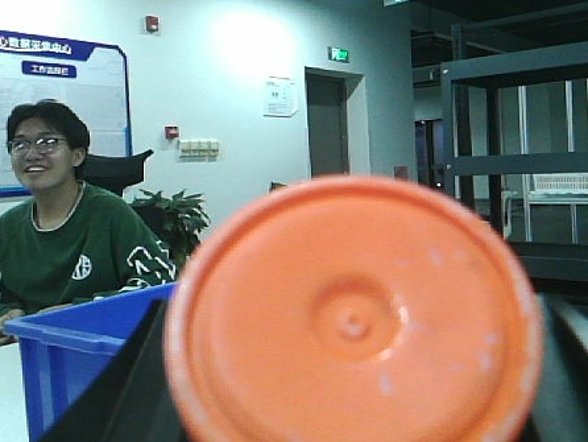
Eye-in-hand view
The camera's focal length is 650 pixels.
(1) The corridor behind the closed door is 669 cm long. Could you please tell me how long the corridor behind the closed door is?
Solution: The corridor behind the closed door is 669 cm long.
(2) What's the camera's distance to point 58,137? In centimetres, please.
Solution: 183 centimeters
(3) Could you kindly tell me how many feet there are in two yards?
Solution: There are six feet in two yards.
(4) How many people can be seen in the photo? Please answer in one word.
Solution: One
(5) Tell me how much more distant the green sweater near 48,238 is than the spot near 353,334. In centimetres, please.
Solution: 181 centimeters
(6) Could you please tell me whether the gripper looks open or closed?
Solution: Open, around a round orange object
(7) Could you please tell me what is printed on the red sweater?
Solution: The sweater is green, not red
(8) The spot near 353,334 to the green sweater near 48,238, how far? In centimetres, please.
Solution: 194 centimeters
